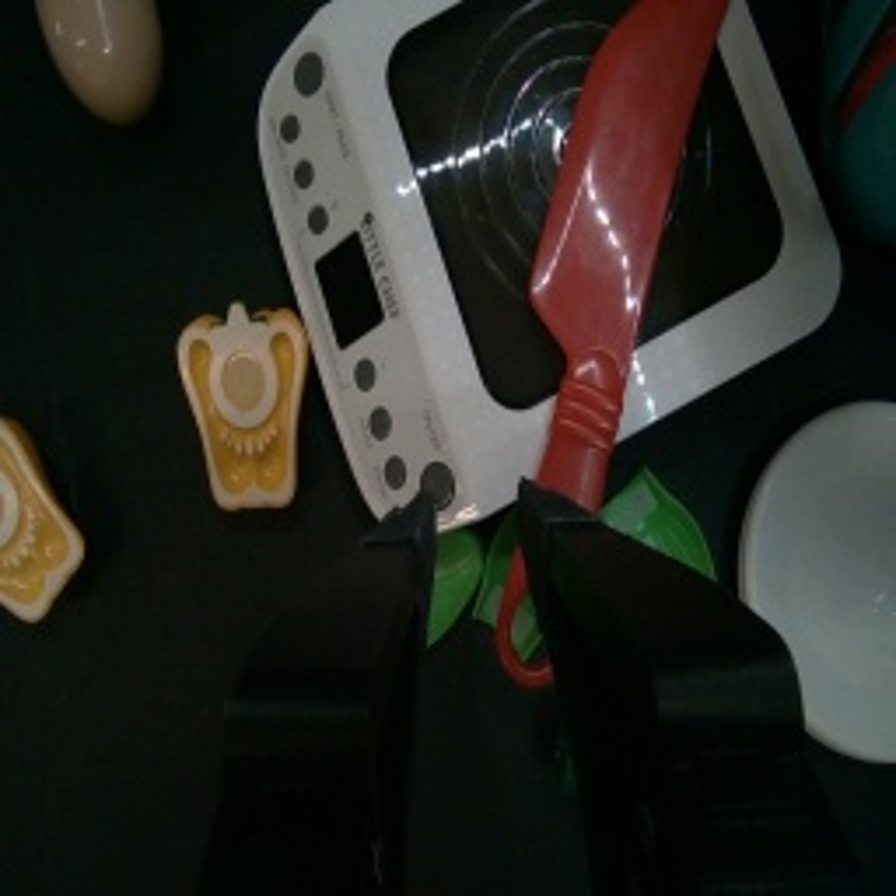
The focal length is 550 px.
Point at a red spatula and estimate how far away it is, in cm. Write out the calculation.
Position in the image: (603, 232)
Opposite edges: (547, 227), (656, 255)
Apparent span = √((656 - 547)² + (255 - 227)²) = 113 px
Physical span ≈ 3.7 cm
Distance from the camera = focal length × physical span / apparent span = 550 × 3.7 / 113 = 18.0 cm
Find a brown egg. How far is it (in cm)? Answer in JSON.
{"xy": [106, 54], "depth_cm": 21.0}
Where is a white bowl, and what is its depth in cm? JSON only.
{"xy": [820, 530], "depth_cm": 20.5}
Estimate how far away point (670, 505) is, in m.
0.206
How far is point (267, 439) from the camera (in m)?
0.207
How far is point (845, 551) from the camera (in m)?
0.204
